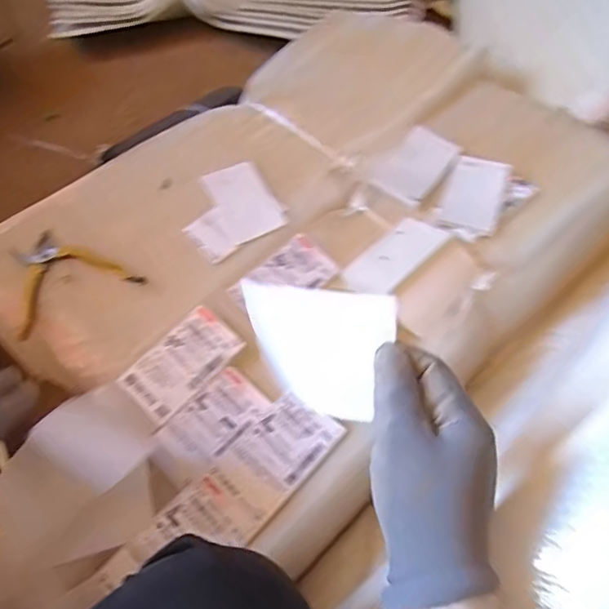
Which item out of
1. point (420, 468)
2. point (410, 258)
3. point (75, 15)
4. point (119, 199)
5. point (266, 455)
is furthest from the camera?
point (75, 15)

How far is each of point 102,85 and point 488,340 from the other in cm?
97.8

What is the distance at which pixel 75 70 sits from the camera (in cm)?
115.1

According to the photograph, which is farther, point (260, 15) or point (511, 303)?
point (260, 15)

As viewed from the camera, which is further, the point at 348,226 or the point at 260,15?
the point at 260,15

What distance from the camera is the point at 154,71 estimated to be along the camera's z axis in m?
1.182

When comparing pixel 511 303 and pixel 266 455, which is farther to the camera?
pixel 511 303

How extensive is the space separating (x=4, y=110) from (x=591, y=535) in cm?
124.1

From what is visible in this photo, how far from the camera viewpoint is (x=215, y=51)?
3.880 feet

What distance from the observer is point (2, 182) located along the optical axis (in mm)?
1051

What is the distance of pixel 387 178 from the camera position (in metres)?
0.762

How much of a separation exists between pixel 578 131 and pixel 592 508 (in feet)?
2.272

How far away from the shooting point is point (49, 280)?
2.168ft

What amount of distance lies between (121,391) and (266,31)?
0.956 metres

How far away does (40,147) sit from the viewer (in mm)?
1068

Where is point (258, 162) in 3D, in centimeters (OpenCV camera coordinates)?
(-6.7, -20.6, 76.9)

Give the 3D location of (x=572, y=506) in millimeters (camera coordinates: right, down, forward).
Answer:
(141, 106, 277)

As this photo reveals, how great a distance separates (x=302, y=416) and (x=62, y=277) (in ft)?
1.161

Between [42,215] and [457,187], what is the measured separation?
571mm

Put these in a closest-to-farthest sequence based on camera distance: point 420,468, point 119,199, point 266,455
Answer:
point 420,468, point 266,455, point 119,199

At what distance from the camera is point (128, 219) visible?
28.52 inches

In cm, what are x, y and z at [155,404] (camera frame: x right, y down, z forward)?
(-16.4, 11.0, 58.4)

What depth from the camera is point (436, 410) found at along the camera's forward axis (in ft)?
0.913
